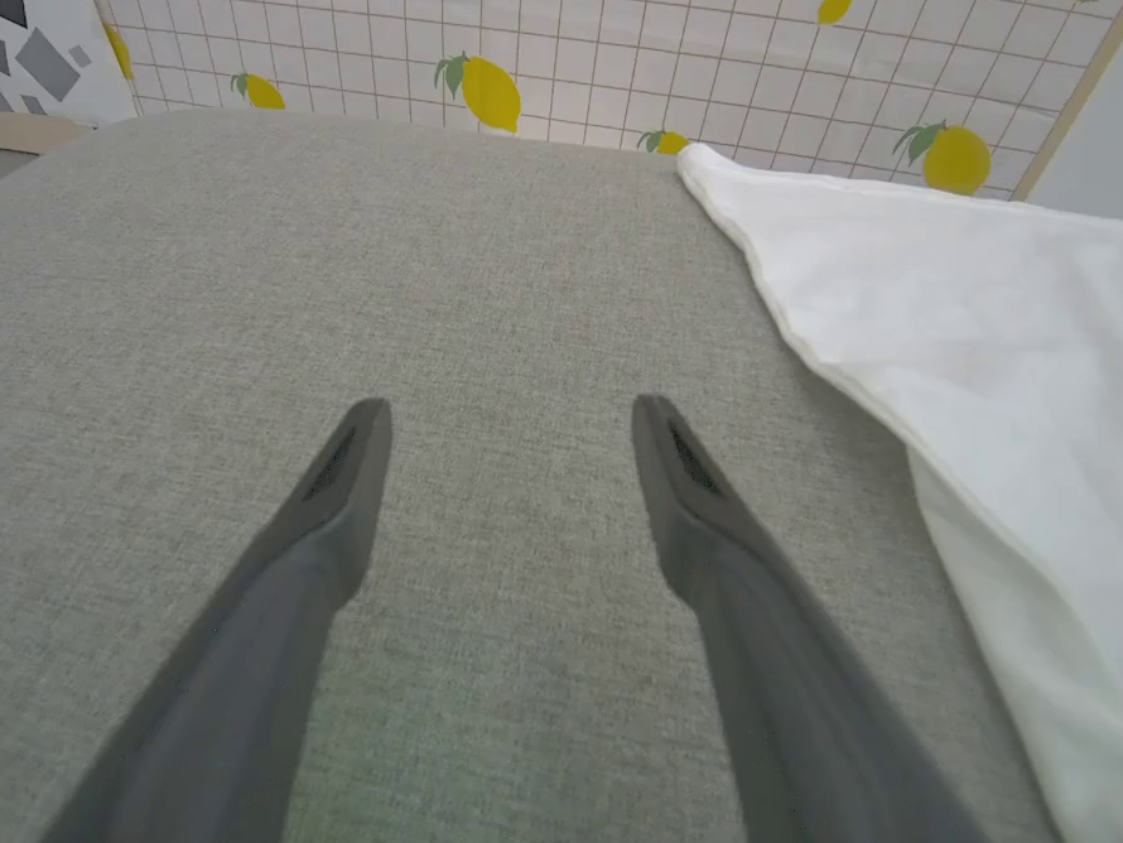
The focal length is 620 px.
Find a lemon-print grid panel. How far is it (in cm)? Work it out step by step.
Position in the image: (569, 28)
Opposite edges: (131, 69), (1099, 69)
Size in pixels = 1099 − 131 = 968 px
Actual size ≈ 125.5 cm
Distance = focal length × actual size / size in pixels = 620 × 125.5 / 968 = 80.4 cm
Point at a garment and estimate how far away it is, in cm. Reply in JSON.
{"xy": [1074, 383], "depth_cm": 19.7}
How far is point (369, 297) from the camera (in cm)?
23.0
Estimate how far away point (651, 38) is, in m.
0.74
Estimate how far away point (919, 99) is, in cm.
71.3
